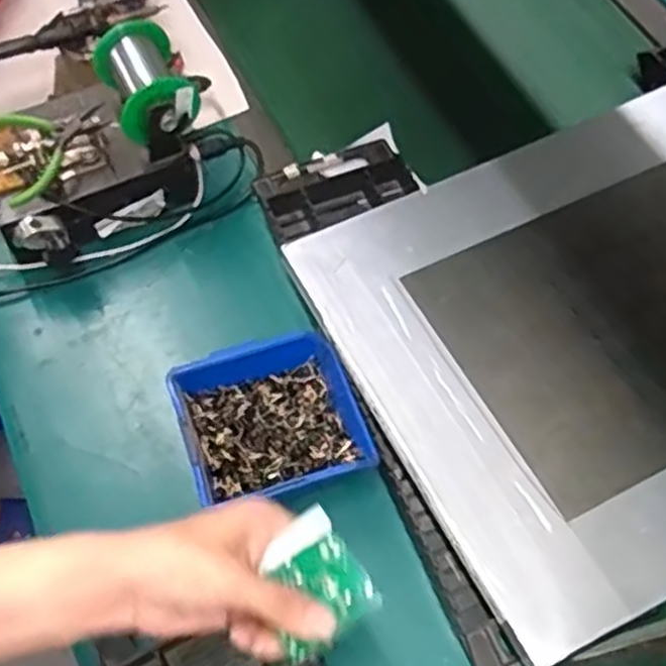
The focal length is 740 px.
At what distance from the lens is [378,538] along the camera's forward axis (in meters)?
0.55

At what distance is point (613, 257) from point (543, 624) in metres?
0.31

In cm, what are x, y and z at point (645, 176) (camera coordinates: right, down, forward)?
(26.4, -13.2, 66.8)

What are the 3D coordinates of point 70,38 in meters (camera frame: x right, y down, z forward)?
(-0.270, -0.300, 0.767)

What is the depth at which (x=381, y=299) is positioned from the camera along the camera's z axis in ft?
1.95

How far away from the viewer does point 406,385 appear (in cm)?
55.6

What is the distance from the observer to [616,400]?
0.57 meters

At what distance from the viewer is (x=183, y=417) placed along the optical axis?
533 millimetres

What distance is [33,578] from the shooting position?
0.33 meters

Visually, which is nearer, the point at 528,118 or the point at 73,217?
the point at 73,217

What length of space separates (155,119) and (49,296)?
0.18 m

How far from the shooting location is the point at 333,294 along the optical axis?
23.56 inches

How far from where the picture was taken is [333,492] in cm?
56.5

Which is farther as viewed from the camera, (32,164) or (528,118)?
(528,118)

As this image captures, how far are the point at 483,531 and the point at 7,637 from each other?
1.022ft

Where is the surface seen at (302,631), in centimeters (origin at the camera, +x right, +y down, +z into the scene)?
(-1.4, 14.0, 33.7)

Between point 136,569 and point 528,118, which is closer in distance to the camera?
point 136,569

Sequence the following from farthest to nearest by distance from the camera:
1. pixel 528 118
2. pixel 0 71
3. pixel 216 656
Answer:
pixel 528 118, pixel 0 71, pixel 216 656

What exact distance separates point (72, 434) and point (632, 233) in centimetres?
49.4

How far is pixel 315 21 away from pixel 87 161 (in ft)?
1.23

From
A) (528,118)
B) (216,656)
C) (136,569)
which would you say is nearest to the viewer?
(136,569)

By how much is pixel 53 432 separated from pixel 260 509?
307 millimetres

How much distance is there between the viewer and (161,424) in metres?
0.60
